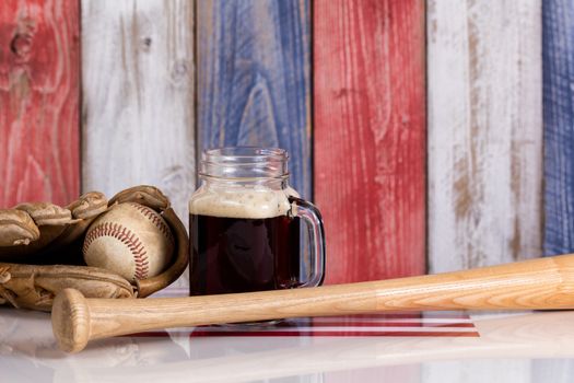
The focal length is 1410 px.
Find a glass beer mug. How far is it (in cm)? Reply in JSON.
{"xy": [252, 225], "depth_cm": 106.8}
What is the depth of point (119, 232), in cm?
110.0
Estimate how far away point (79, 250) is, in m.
1.150
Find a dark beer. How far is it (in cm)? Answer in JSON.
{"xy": [243, 254], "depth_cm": 107.3}
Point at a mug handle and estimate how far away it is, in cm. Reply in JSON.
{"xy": [314, 238], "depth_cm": 109.8}
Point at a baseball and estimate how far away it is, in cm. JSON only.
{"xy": [129, 242], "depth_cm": 110.0}
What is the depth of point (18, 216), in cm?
106.6
